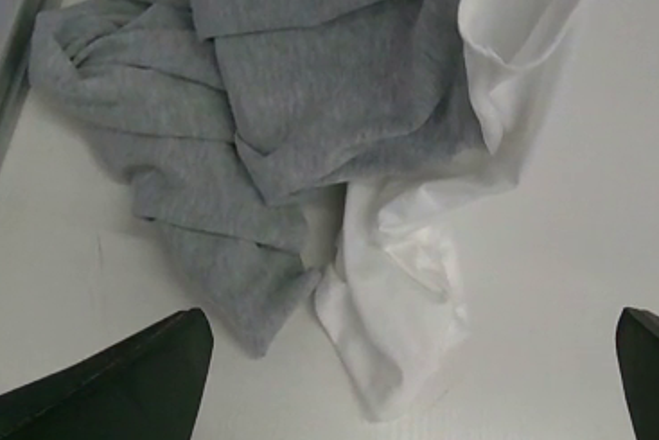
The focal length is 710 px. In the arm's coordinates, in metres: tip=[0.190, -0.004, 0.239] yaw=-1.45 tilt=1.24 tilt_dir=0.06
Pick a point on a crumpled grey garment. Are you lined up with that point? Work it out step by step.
Crumpled grey garment: at (289, 51)
Going straight down, the gripper lands at: (338, 426)
Error right in the picture ≈ -0.035 m
Error up in the picture ≈ 0.168 m
Picture right, in the arm's axes = (cos(yaw), sin(yaw)) = (cos(-1.45), sin(-1.45)) = (0.121, -0.993)
Picture up, in the arm's axes = (-sin(yaw), cos(yaw)) = (0.993, 0.121)
Move = error right × picture right + error up × picture up = -0.035 × (0.121, -0.993) + 0.168 × (0.993, 0.121) = (0.163, 0.055) m
New position = tip + move = (0.190, -0.004) + (0.163, 0.055) = (0.353, 0.051) m
Distance to move = √(0.163² + 0.055²) = 0.172 m
Lined up (within 0.02 m)? 0.172 ≥ 0.02, so no
